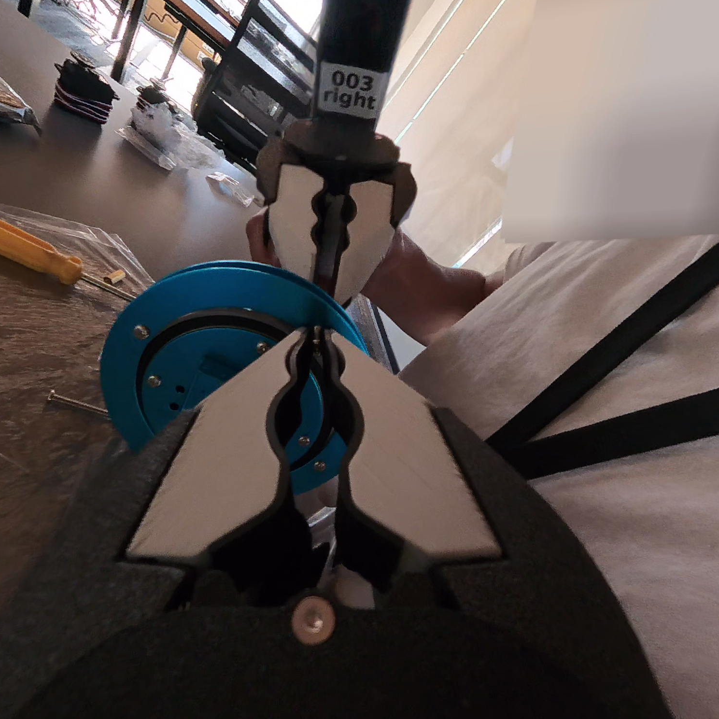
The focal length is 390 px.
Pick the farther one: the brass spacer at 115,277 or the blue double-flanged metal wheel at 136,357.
I'd go with the brass spacer.

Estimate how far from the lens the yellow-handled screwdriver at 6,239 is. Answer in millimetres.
About 196 millimetres from the camera.

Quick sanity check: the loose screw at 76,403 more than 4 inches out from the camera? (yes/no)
yes

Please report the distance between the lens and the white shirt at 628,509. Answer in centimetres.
Approximately 17.1 centimetres.

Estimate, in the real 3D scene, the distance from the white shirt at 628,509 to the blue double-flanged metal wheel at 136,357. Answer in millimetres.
I'd say 211 millimetres.

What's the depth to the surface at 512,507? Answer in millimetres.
It's roughly 74 millimetres from the lens.

